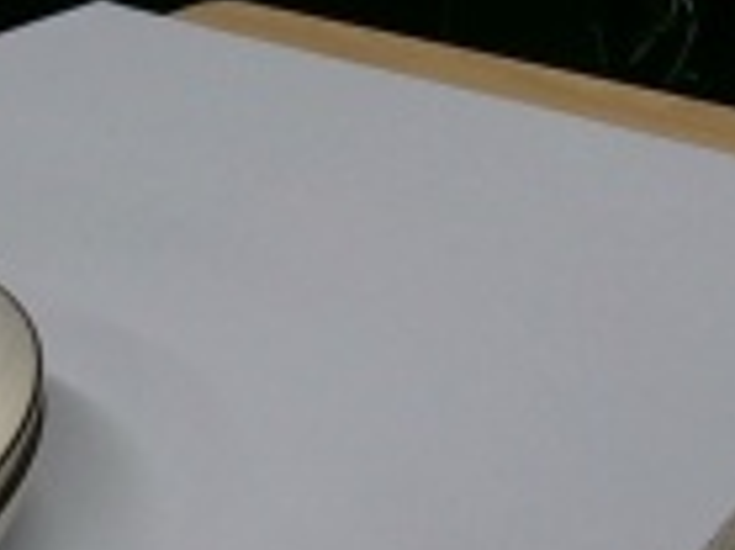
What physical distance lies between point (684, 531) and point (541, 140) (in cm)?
24.9

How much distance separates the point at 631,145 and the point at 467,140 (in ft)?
0.224

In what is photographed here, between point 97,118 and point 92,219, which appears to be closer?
point 92,219

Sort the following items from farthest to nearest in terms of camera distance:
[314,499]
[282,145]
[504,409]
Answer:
[282,145] → [504,409] → [314,499]

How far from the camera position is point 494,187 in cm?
46.7

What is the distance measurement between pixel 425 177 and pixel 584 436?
0.181 meters

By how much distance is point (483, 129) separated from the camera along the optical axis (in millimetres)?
520

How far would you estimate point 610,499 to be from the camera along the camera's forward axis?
30.0 centimetres

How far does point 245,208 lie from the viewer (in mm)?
457

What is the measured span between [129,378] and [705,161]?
0.847 feet

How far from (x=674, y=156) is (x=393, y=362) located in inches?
7.41

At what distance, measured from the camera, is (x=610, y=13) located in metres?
1.907

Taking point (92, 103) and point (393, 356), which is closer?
point (393, 356)

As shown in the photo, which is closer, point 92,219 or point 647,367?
point 647,367

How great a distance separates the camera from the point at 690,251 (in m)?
0.415

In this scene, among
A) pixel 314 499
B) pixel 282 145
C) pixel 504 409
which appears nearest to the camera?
pixel 314 499

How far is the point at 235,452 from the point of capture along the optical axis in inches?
12.58

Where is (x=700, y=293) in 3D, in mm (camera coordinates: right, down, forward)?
(110, 7, 391)

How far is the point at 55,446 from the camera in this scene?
323 mm

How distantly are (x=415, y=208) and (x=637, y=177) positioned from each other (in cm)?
9.1

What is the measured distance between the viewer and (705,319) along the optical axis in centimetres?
37.5

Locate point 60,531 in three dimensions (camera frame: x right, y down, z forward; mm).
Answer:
(-80, 67, 291)

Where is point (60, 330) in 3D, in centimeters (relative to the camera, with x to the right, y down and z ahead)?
(-10.3, 1.9, 38.0)
